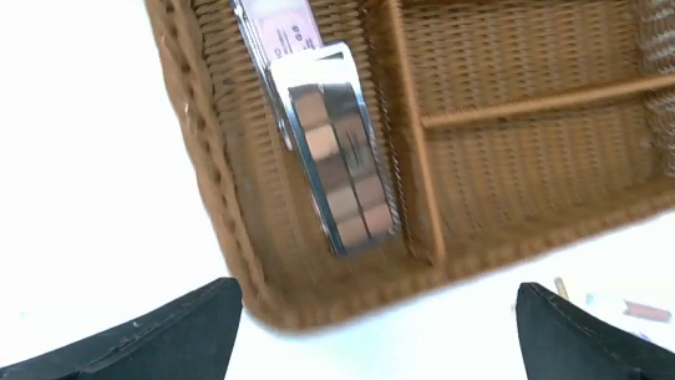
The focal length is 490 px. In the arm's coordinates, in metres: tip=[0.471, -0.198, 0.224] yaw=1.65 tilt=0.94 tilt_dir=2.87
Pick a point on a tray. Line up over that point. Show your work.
Tray: at (191, 140)
Where the gripper would land: (263, 254)
Gap right in the image ≈ -0.046 m
Gap up in the image ≈ 0.063 m
Image right, in the arm's axes = (cos(yaw), sin(yaw)) = (cos(1.65), sin(1.65)) = (-0.079, 0.997)
Image up, in the arm's axes = (-sin(yaw), cos(yaw)) = (-0.997, -0.079)
Move = gap right * image right + gap up * image up = -0.046 * (-0.079, 0.997) + 0.063 * (-0.997, -0.079) = (-0.059, -0.051) m
Goal = tip + move = (0.471, -0.198) + (-0.059, -0.051) = (0.412, -0.249) m
Distance to move = sqrt((-0.059)^2 + (-0.051)^2) = 0.078 m
Lined up before moving (within 0.02 m)? 0.078 >= 0.02, so no
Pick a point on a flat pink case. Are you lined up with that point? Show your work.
Flat pink case: at (277, 9)
Where the gripper would land: (263, 254)
Gap right in the image ≈ 0.004 m
Gap up in the image ≈ 0.151 m
Image right, in the arm's axes = (cos(yaw), sin(yaw)) = (cos(1.65), sin(1.65)) = (-0.079, 0.997)
Image up, in the arm's axes = (-sin(yaw), cos(yaw)) = (-0.997, -0.079)
Move = gap right * image right + gap up * image up = 0.004 * (-0.079, 0.997) + 0.151 * (-0.997, -0.079) = (-0.151, -0.008) m
Goal = tip + move = (0.471, -0.198) + (-0.151, -0.008) = (0.320, -0.206) m
Distance to move = sqrt((-0.151)^2 + (-0.008)^2) = 0.151 m
Lined up (within 0.02 m)? 0.151 >= 0.02, so no
